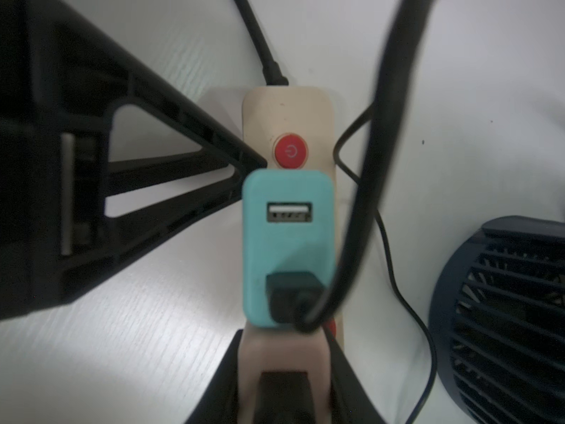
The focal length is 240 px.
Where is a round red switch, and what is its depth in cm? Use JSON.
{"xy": [290, 151], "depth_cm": 11.7}
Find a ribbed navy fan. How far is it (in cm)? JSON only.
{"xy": [532, 316], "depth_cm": 10.7}
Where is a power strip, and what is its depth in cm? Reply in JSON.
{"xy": [285, 110], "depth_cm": 11.9}
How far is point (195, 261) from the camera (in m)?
0.125
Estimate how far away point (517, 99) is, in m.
0.156
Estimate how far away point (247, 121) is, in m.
0.117
